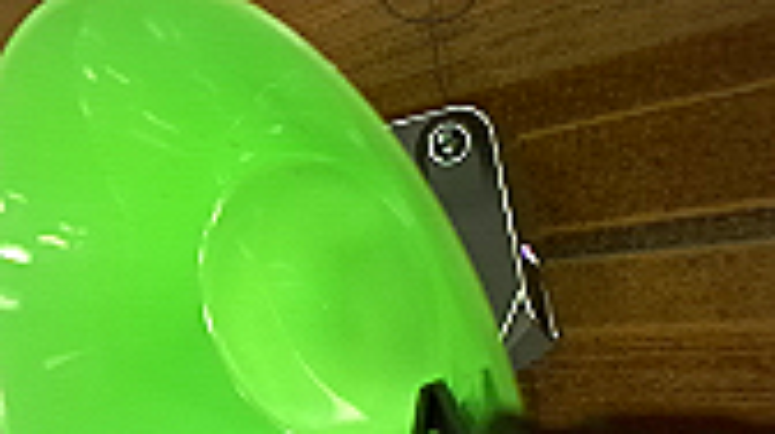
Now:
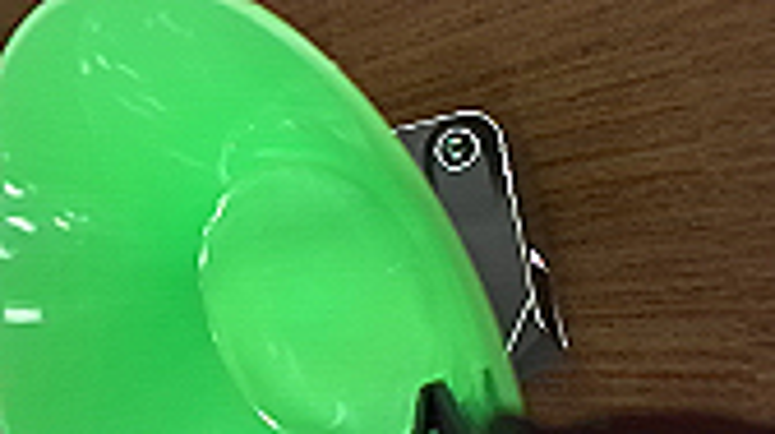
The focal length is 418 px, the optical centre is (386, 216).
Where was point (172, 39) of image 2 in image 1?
out of view
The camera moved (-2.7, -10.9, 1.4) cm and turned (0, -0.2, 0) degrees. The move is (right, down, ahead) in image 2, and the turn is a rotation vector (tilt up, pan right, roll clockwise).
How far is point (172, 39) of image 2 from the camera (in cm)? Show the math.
Same point in image 1: out of view, so can't triangulate
Depth ≈ 13.7 cm
